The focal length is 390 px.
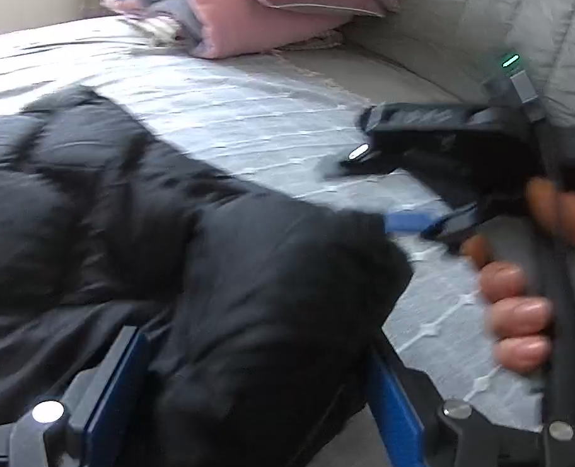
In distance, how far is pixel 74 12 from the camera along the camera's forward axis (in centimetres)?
175.3

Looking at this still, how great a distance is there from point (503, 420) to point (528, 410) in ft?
0.102

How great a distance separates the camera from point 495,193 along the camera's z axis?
19.1cm

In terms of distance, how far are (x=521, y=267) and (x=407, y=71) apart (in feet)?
3.178

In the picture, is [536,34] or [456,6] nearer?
[536,34]

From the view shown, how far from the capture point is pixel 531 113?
0.191 metres

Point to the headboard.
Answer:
(549,4)

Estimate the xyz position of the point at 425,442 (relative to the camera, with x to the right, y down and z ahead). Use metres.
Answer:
(0.033, 0.048, 0.076)

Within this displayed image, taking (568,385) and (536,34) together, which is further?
(536,34)

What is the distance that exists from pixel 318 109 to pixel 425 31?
0.544m

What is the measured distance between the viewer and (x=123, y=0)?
94.6 centimetres

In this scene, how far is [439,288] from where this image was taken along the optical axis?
0.346 metres

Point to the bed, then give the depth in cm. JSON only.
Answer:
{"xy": [266, 105], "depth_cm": 62.7}

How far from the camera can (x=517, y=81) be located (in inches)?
8.06

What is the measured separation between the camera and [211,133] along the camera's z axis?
520mm

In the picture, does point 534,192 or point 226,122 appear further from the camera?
point 226,122

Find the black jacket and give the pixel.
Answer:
(64, 243)

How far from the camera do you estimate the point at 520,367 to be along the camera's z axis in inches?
6.34

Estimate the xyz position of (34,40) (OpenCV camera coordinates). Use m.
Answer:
(-0.713, -0.572, 0.839)

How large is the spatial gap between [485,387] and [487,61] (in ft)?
2.785
